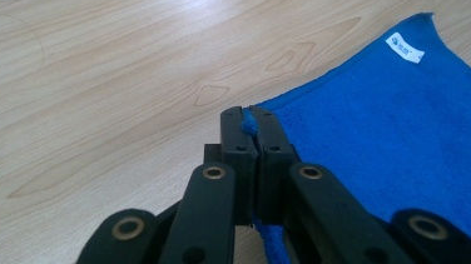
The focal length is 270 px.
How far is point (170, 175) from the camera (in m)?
0.173
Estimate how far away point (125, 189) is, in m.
0.165
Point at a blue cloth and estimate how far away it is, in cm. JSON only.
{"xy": [381, 121], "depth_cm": 21.2}
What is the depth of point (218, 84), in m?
0.213
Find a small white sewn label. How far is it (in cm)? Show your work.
Position in the image: (412, 54)
Opposite edges: (389, 38), (420, 59)
Size in the image = √((420 − 389)² + (59 − 38)²) = 37 px
Real size ≈ 3.3 cm
Depth = focal length × real size ÷ size in the image = 270 × 3.3 ÷ 37 = 24.1 cm
